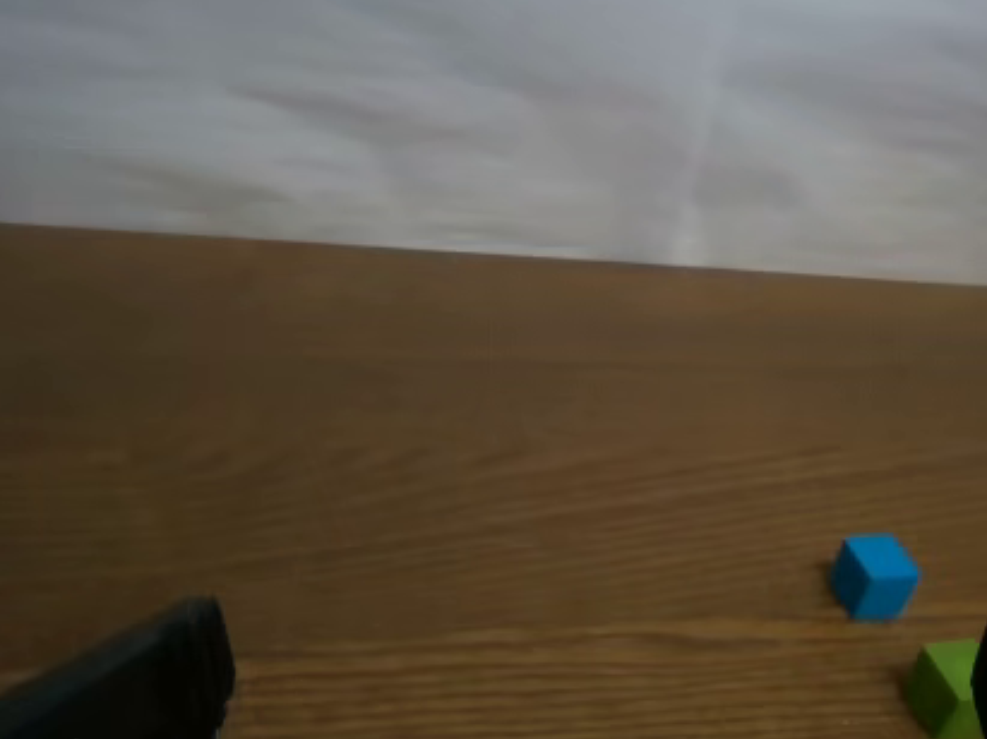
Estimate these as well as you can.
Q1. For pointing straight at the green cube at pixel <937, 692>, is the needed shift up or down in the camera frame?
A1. down

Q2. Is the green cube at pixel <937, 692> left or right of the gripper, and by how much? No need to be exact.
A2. right 124 millimeters

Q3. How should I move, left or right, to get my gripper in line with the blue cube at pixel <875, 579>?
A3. right

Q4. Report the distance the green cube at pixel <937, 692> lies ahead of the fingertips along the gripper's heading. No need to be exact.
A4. ~150 millimeters

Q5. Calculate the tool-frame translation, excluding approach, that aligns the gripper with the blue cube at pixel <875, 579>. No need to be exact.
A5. right 111 millimeters and down 162 millimeters

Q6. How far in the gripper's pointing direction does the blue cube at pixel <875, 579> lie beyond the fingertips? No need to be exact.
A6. ~200 millimeters

